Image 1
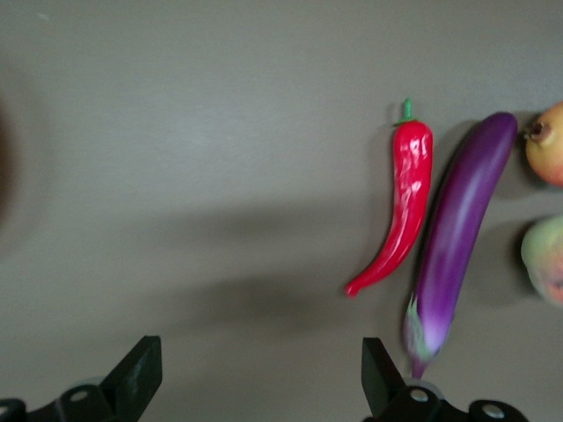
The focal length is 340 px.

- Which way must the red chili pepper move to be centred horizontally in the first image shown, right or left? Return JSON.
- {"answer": "left"}
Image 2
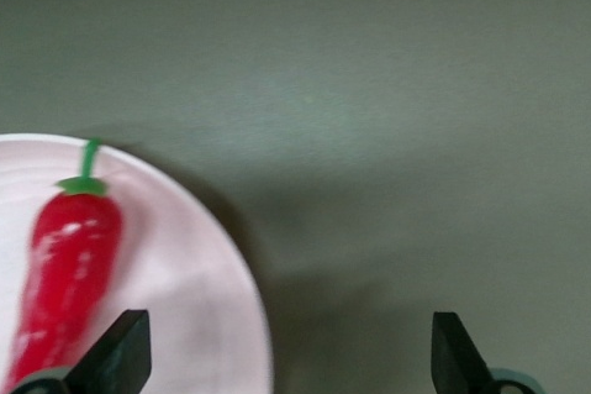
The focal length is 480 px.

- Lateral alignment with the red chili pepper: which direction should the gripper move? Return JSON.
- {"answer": "left"}
